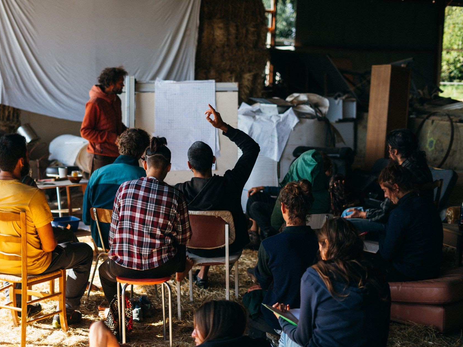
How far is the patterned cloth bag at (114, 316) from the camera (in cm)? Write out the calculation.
Edges: (116, 294), (116, 336)
Physical size ≈ 24.9 cm
Apparent size = 336 - 294 = 42 px
Focal length ≈ 460 px
Depth = focal length × physical size / apparent size = 460 × 24.9 / 42 = 272.7 cm
